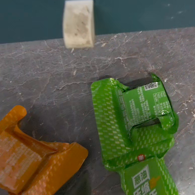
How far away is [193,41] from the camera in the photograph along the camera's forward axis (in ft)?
0.566

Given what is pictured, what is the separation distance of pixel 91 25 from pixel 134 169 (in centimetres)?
11.8

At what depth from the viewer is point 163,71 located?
17.4cm

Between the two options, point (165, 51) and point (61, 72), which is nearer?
point (165, 51)

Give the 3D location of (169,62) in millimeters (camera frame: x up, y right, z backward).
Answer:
(36, 80, -174)

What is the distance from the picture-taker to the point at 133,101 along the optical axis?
6.33 inches

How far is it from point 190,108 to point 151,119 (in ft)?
0.154

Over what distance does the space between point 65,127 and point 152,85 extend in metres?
0.093

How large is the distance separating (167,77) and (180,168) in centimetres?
8.8

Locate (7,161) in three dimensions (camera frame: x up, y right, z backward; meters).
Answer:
(-0.048, -0.067, -0.173)

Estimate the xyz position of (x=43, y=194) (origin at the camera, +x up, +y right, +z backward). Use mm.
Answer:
(-73, -39, -165)

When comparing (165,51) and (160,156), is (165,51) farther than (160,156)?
Yes

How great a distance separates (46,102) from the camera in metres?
0.196

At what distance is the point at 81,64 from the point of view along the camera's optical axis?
196mm

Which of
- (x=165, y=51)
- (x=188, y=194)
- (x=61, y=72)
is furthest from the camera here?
(x=61, y=72)

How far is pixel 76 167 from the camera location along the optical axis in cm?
16.8

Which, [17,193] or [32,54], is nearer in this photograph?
[17,193]

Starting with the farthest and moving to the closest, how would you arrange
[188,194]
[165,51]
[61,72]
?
[61,72] > [165,51] > [188,194]

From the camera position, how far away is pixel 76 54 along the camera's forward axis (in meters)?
0.199

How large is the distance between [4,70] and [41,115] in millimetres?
59

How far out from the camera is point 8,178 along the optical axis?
17.0 centimetres

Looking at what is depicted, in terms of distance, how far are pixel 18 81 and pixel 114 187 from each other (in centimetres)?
13.7

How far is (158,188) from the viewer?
0.139 meters
